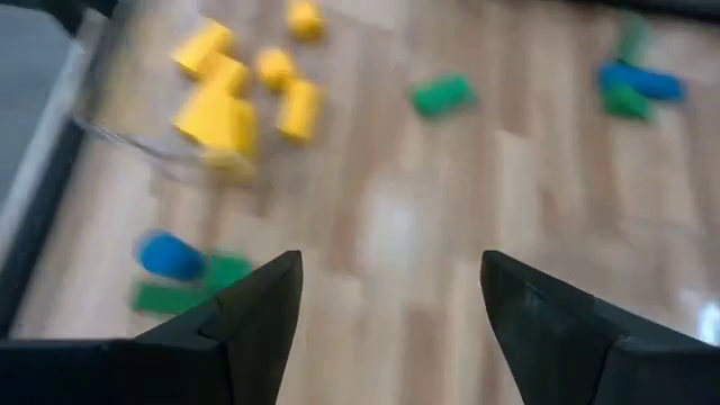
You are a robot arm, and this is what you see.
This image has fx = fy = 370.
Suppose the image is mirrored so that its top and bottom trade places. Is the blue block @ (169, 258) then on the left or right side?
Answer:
Left.
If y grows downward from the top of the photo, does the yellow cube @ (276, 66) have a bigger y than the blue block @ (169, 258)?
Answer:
No.
